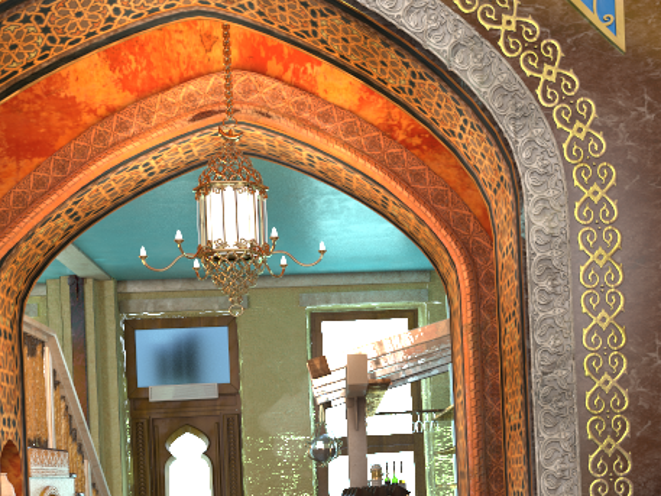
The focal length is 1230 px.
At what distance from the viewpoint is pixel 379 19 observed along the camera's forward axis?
6893mm

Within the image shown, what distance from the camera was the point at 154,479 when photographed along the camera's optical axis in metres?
17.5

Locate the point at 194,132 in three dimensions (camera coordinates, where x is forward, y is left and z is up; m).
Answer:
(10.24, 1.05, 0.86)

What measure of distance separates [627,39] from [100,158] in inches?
179

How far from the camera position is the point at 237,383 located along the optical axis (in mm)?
17601

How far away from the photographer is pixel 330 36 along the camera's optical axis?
755 cm

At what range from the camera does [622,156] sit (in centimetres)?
676

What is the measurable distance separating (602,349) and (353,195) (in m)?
4.78

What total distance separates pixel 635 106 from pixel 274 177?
5863 millimetres

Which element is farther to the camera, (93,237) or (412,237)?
(93,237)

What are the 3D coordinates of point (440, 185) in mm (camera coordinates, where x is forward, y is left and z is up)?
(9999, -854, 488)

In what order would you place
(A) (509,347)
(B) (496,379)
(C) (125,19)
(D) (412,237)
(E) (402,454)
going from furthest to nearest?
(E) (402,454), (D) (412,237), (B) (496,379), (C) (125,19), (A) (509,347)

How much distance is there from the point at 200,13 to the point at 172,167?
9.82 feet

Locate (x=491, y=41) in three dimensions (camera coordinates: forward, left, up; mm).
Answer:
(6877, -847, 1104)

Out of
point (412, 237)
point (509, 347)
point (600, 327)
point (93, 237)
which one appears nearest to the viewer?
point (600, 327)

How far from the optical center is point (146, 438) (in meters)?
17.5

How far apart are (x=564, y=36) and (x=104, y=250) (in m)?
9.63

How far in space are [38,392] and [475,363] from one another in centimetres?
432

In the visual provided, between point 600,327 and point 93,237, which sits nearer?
point 600,327

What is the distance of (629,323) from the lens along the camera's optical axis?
6588 millimetres

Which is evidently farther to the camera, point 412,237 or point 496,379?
point 412,237

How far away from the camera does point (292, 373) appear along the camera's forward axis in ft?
57.5

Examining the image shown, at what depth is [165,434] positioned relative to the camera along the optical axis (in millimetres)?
17618
